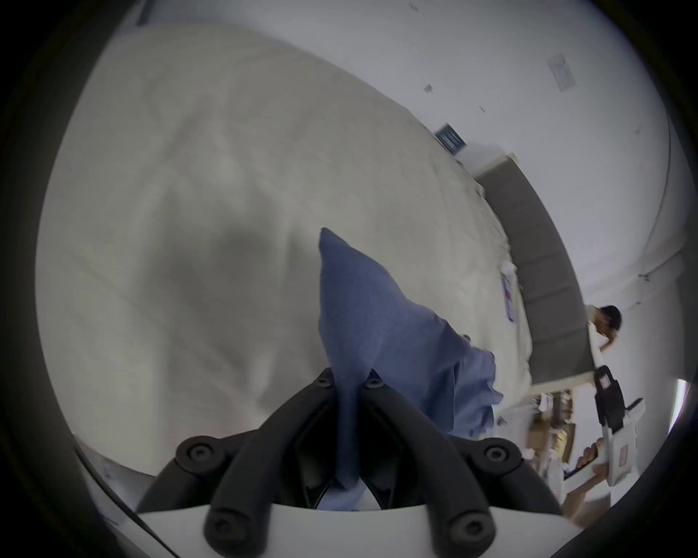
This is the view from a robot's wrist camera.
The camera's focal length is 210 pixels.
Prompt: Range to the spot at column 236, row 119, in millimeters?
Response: 191

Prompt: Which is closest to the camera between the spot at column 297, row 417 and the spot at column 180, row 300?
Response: spot at column 297, row 417

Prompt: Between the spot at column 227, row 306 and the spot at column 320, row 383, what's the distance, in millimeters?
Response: 102

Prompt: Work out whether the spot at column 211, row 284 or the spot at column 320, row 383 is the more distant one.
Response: spot at column 211, row 284

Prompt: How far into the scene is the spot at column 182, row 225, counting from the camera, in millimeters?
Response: 135

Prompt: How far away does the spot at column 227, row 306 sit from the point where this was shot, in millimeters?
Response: 145

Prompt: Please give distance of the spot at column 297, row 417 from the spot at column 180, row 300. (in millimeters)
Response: 128

